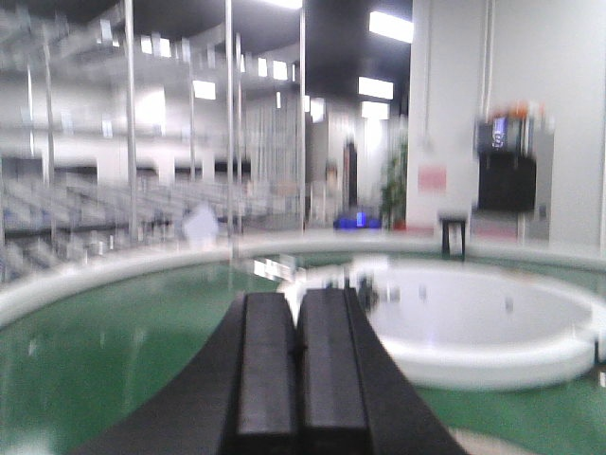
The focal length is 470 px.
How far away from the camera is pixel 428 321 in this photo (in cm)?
112.2

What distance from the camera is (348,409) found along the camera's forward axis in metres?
0.081

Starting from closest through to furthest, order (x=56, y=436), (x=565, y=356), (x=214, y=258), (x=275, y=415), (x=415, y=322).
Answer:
(x=275, y=415) < (x=56, y=436) < (x=565, y=356) < (x=415, y=322) < (x=214, y=258)

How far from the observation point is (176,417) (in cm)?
7.5

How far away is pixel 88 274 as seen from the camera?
1067mm

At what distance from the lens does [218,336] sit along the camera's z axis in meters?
0.101

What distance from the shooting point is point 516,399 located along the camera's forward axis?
1.799ft

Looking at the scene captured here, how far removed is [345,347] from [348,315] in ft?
0.038

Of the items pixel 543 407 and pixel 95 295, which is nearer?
pixel 543 407

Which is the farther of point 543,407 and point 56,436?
point 543,407

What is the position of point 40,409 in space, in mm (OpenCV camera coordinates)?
(-275, 220, 512)

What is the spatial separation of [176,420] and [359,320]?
0.154 feet

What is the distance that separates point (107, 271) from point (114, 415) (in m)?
0.660

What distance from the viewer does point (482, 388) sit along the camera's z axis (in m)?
0.579

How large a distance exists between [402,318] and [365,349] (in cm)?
108.1

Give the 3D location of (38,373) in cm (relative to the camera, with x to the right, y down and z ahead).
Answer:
(-32.7, 21.3, 60.6)

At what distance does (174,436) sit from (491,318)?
1.129m

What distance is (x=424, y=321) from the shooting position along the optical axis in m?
1.122

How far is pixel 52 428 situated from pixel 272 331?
19.10 inches

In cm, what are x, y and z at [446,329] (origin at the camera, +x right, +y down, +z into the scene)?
(36.3, 28.6, 110.9)

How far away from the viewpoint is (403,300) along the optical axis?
112.7cm

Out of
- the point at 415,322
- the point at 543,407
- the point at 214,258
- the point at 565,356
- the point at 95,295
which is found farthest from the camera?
the point at 214,258
